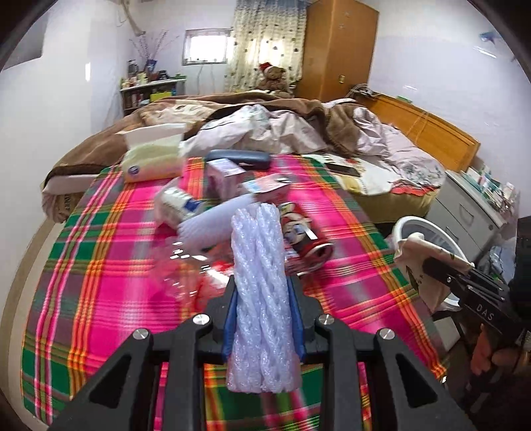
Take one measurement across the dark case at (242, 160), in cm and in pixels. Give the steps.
True size ≈ 14.6 cm
Opposite edges: (204, 158), (271, 162)
Size in pixels = √((271 - 204)² + (162 - 158)²) = 67 px
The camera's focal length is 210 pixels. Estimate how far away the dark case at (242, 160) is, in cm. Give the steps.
Distance = focal length × true size / size in pixels = 210 × 14.6 / 67 = 45.8 cm
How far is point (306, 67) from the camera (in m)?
1.784
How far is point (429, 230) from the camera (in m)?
0.369
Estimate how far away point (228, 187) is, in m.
0.312
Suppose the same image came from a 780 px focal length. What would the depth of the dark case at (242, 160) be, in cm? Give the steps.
Distance = focal length × true size / size in pixels = 780 × 14.6 / 67 = 170.0 cm
